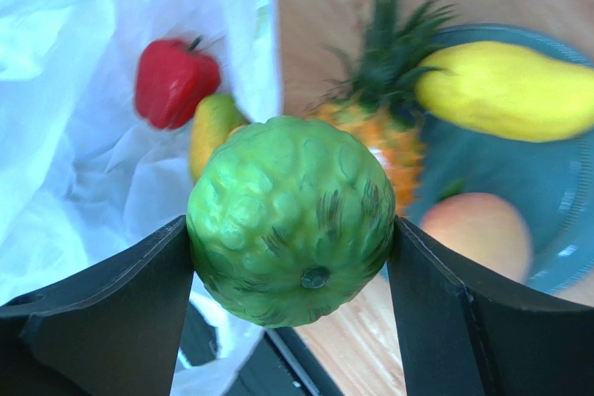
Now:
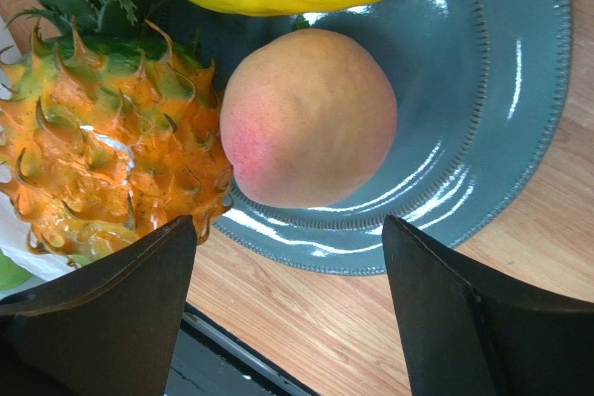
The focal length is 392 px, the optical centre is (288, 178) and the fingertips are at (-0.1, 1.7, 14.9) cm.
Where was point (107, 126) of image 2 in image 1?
[384, 153]
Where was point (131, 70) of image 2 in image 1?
[400, 131]
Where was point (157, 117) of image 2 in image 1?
[404, 159]
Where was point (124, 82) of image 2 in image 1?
[397, 135]
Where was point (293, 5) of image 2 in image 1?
[493, 128]
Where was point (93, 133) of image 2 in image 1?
[375, 154]
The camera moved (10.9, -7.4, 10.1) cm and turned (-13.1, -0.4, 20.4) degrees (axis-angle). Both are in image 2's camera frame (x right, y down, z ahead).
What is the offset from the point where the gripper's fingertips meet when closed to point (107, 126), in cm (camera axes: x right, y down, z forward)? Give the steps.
Same point in image 1: (384, 153)
Lens distortion: small
Without the rotation = (384, 153) rotated by (13.1, 0.4, -20.4) degrees = (360, 27)
Shift in x = 360 - 107 = 253 px
Pixels from centre = 360 - 288 = 72 px
Depth = (focal length × move right - pixels from centre × move ahead) / shift = (392 × 10.9 - 72 × 10.1) / 253 = (4272.8 - 727.2) / 253 = 3545.6 / 253 = 14.0 cm
Right of the camera = (x - centre x) × depth / focal length = (107 - 288) × 14.0 / 392 = -6.5 cm
Down from the camera = (y - centre y) × depth / focal length = (126 - 178) × 14.0 / 392 = -1.9 cm
From the fingertips = (right, down, depth) - fingertips = (-6.5, -1.9, 14.0) - (-0.1, 1.7, 14.9) = (-6.4, -3.6, -0.9) cm
Would the fingertips close on that exact spot? no
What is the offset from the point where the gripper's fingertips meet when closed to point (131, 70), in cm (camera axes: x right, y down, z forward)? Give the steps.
Same point in image 1: (400, 131)
Lens distortion: small
Without the rotation = (400, 131) rotated by (13.1, 0.4, -20.4) degrees = (369, -3)
Shift in x = 369 - 131 = 238 px
Pixels from centre = 369 - 288 = 81 px
Depth = (focal length × move right - pixels from centre × move ahead) / shift = (392 × 10.9 - 81 × 10.1) / 238 = (4272.8 - 818.1) / 238 = 3454.7 / 238 = 14.5 cm
Right of the camera = (x - centre x) × depth / focal length = (131 - 288) × 14.5 / 392 = -5.8 cm
Down from the camera = (y - centre y) × depth / focal length = (70 - 178) × 14.5 / 392 = -4.0 cm
From the fingertips = (right, down, depth) - fingertips = (-5.8, -4.0, 14.5) - (-0.1, 1.7, 14.9) = (-5.7, -5.7, -0.4) cm
Would the fingertips close on that exact spot? no
